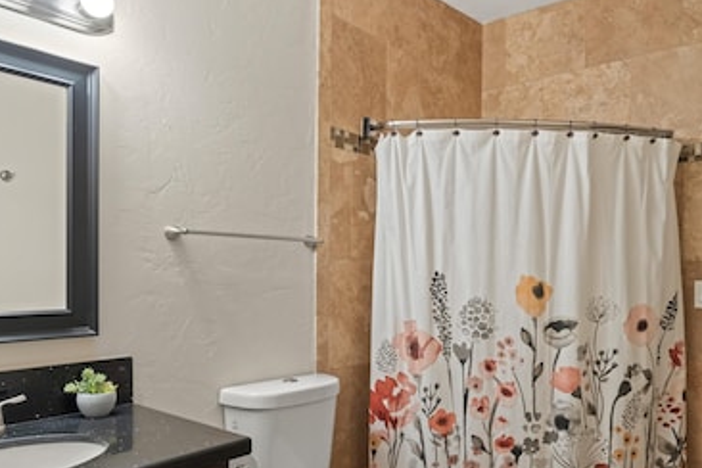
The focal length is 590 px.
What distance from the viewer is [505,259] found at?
86.6 inches

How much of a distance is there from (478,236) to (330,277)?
61cm

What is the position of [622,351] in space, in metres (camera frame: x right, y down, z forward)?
(1.07, 0.46, 2.18)

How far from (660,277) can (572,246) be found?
0.44 meters

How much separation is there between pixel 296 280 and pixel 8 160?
99cm

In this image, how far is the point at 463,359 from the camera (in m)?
2.20

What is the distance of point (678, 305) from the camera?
2.27m

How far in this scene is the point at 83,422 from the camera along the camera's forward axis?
1569mm

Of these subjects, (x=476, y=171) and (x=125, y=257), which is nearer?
(x=125, y=257)

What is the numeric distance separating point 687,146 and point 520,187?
34.2 inches

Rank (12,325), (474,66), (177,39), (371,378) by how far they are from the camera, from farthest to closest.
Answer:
(474,66) → (371,378) → (177,39) → (12,325)

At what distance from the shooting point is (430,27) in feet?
9.53

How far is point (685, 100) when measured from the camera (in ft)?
8.13

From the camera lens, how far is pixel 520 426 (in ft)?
7.00

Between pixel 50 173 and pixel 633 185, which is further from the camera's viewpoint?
pixel 633 185

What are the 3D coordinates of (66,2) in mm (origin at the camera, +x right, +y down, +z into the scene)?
(-754, -614, 1738)

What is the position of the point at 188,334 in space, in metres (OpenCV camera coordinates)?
(-0.52, 0.33, 1.96)

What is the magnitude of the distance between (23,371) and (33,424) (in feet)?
0.47

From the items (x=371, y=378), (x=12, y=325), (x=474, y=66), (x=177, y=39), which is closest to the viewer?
(x=12, y=325)

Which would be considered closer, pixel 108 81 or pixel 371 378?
pixel 108 81

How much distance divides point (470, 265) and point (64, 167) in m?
1.37

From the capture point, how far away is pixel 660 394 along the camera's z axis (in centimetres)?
226

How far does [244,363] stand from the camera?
209 cm
